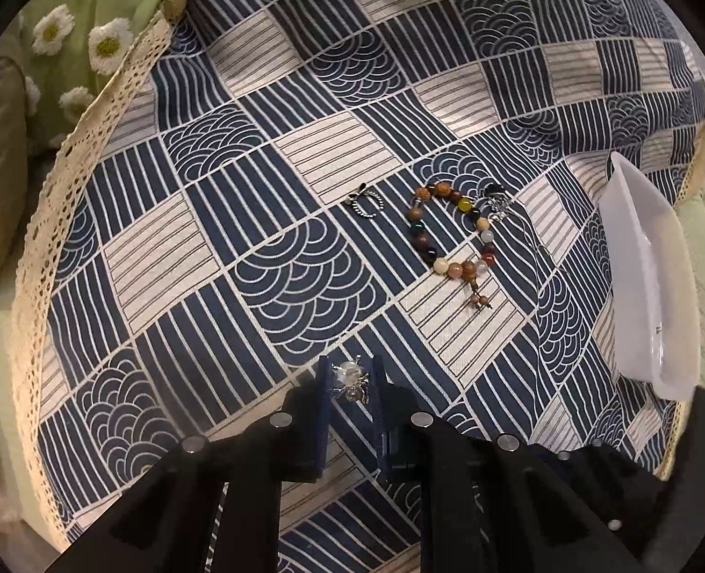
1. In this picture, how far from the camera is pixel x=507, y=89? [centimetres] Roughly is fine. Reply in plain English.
It's about 22 cm away.
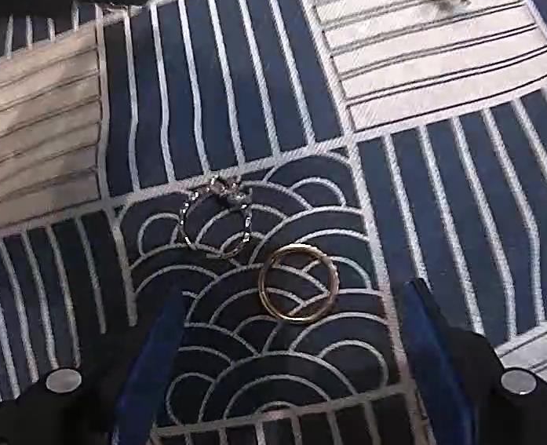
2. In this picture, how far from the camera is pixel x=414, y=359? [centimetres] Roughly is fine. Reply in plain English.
It's about 11 cm away.
